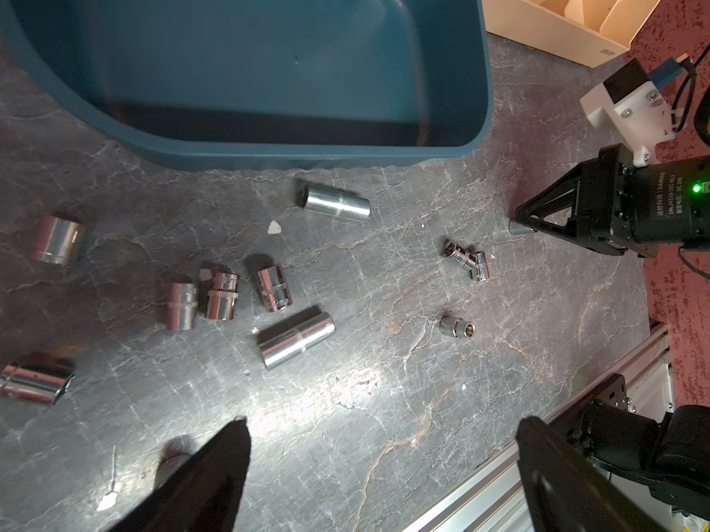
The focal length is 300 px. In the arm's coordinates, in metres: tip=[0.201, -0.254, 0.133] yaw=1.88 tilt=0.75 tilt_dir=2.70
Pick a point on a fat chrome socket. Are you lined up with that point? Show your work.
Fat chrome socket: at (222, 294)
Where the gripper would land, going straight down: (290, 359)
Offset right in the picture ≈ -0.038 m
Offset up in the picture ≈ 0.038 m
Picture right, in the arm's axes = (cos(yaw), sin(yaw)) = (cos(1.88), sin(1.88)) = (-0.304, 0.953)
Picture up, in the arm's axes = (-sin(yaw), cos(yaw)) = (-0.953, -0.304)
Move = offset right · picture right + offset up · picture up = -0.038 · (-0.304, 0.953) + 0.038 · (-0.953, -0.304) = (-0.025, -0.048) m
New position = tip + move = (0.201, -0.254) + (-0.025, -0.048) = (0.176, -0.302) m
Distance to move = √((-0.025)² + (-0.048)²) = 0.054 m
Lined up (within 0.02 m)? 0.054 ≥ 0.02, so no
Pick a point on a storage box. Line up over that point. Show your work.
Storage box: at (530, 23)
Where the gripper would land, going straight down: (290, 359)
Offset right in the picture ≈ 0.236 m
Offset up in the picture ≈ 0.294 m
Picture right, in the arm's axes = (cos(yaw), sin(yaw)) = (cos(1.88), sin(1.88)) = (-0.304, 0.953)
Picture up, in the arm's axes = (-sin(yaw), cos(yaw)) = (-0.953, -0.304)
Move = offset right · picture right + offset up · picture up = 0.236 · (-0.304, 0.953) + 0.294 · (-0.953, -0.304) = (-0.352, 0.136) m
New position = tip + move = (0.201, -0.254) + (-0.352, 0.136) = (-0.151, -0.118) m
Distance to move = √((-0.352)² + 0.136²) = 0.377 m
Lined up before moving (within 0.02 m)? 0.377 ≥ 0.02, so no
